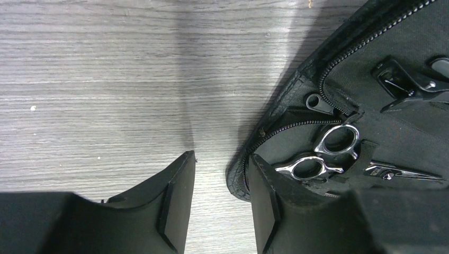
<question>I want to know the distance between the gripper fingertips and the scissors at pixel 322,149.</question>
<answer>6.5 cm</answer>
<question>Estimate the straight-line distance from the gripper tips to the black clip at pixel 412,87.</question>
<answer>10.8 cm</answer>
